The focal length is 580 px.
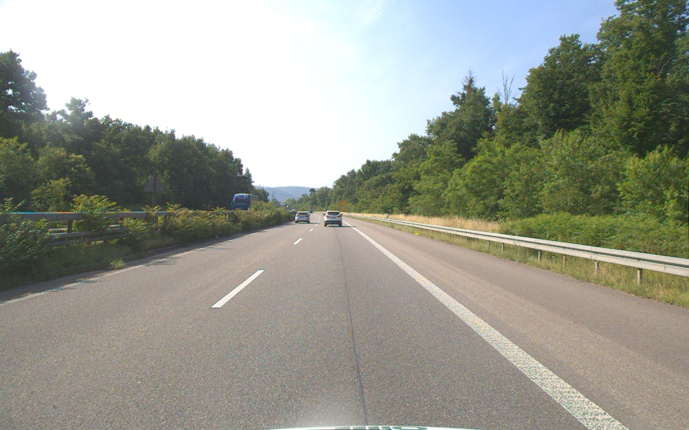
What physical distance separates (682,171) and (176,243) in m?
22.5

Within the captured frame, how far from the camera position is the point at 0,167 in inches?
2251

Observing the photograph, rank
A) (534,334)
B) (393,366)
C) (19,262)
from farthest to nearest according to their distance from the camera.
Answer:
(19,262), (534,334), (393,366)

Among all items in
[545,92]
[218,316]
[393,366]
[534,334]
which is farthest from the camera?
[545,92]

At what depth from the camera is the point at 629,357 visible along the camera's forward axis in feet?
20.9

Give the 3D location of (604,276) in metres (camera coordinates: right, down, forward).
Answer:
(5.80, 1.42, 13.21)

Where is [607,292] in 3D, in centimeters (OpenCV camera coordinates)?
(520, 157, 1170)

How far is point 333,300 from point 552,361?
4.69 meters

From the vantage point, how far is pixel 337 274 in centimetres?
1421

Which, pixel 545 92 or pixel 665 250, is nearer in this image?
pixel 665 250

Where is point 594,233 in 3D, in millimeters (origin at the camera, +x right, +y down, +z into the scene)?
(7302, 628, 17320)

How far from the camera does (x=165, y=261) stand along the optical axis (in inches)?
675

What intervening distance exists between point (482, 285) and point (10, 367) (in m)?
9.30

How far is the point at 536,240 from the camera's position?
18470 mm

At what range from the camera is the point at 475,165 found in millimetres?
50284

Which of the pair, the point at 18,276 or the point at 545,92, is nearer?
the point at 18,276

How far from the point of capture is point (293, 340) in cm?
701

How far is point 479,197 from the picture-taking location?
54.2 meters

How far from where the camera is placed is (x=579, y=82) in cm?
5652

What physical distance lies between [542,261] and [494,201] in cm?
3229

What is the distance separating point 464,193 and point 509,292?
4195cm

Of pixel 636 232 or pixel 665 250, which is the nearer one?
pixel 665 250

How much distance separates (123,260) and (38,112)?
64847mm
